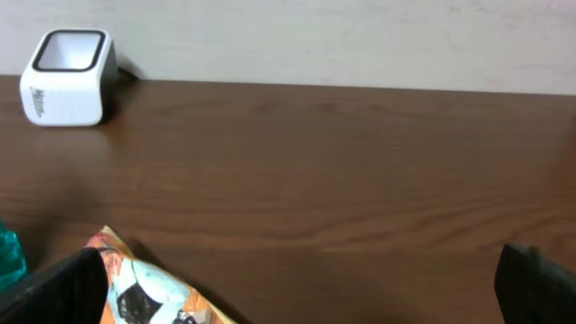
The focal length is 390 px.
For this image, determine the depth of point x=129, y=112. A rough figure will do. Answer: 20 in
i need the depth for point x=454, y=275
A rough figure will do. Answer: 12 in
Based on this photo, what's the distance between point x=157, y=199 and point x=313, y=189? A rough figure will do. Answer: 6 in
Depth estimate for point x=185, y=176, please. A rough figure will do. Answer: 16 in
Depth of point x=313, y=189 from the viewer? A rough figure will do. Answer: 15 in
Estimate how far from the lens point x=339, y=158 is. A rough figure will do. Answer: 17 in
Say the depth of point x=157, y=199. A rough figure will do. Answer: 15 in
